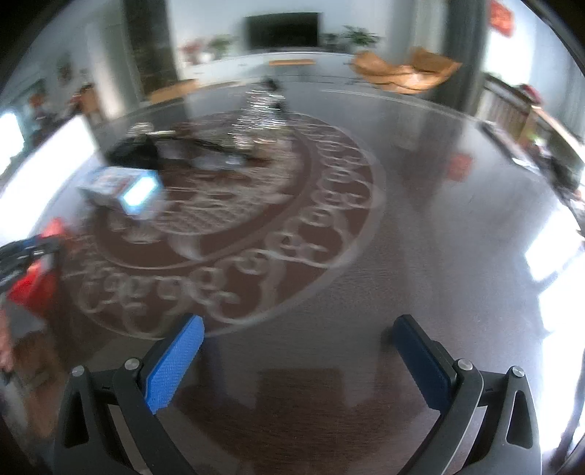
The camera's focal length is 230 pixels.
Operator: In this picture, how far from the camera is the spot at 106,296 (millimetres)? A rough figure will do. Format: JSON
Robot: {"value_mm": 126}
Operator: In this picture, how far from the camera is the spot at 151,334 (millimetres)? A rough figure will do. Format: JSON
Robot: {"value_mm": 113}
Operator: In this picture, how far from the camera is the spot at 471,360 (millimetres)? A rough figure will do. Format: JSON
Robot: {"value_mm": 96}
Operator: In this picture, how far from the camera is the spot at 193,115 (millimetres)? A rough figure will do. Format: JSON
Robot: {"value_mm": 318}
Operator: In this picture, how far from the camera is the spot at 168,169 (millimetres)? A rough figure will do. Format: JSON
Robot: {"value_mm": 214}
